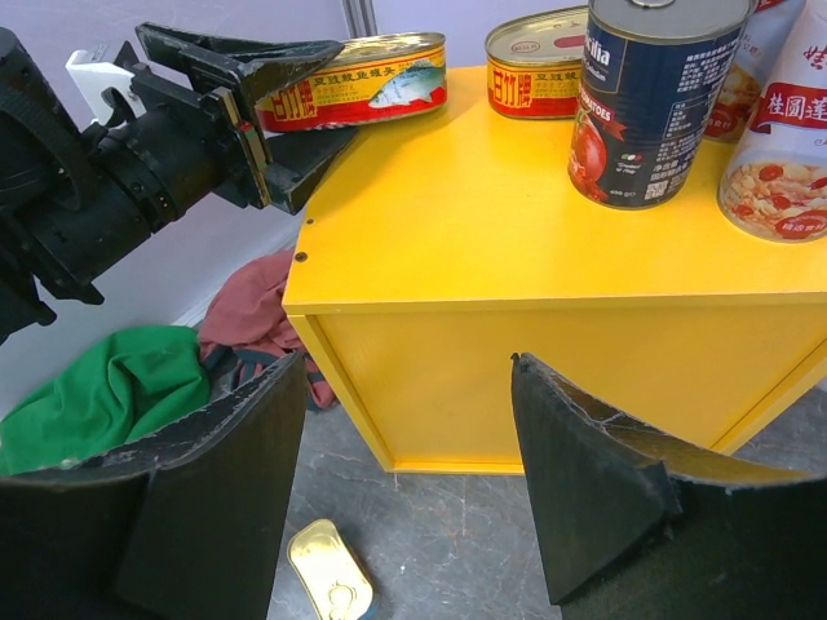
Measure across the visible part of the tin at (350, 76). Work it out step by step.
True size ≈ 5.6 cm
Edge pixels: (346, 42), (357, 123)
Size in pixels = √((357 - 346)² + (123 - 42)²) = 82 px
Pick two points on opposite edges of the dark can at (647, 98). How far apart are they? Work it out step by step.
True size ≈ 6.6 cm
Edge pixels: (579, 90), (711, 107)
Size in pixels = √((711 - 579)² + (107 - 90)²) = 133 px
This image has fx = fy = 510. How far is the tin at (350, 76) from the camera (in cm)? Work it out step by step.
Distance from the camera = focal length × true size / size in pixels = 510 × 5.6 / 82 = 34.8 cm
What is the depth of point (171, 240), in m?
0.747
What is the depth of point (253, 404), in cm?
10.3
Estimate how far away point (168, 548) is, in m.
0.066
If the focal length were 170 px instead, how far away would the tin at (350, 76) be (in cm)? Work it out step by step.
Distance from the camera = focal length × true size / size in pixels = 170 × 5.6 / 82 = 11.6 cm
